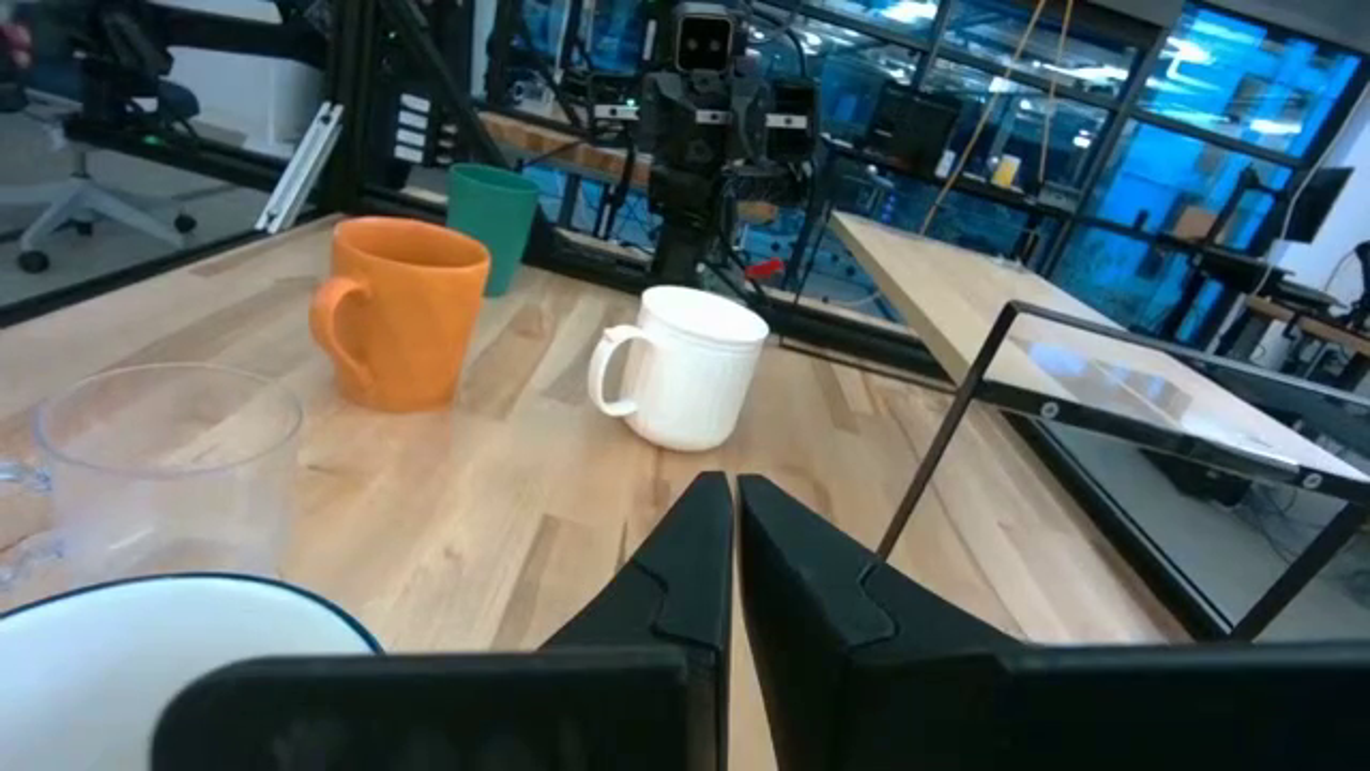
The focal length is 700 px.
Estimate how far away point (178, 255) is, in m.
0.528
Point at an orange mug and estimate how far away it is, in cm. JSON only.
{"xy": [397, 303], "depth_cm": 37.8}
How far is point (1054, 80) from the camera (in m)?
4.245
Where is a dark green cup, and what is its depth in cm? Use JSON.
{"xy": [493, 195], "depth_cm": 57.5}
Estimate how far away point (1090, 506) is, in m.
0.556
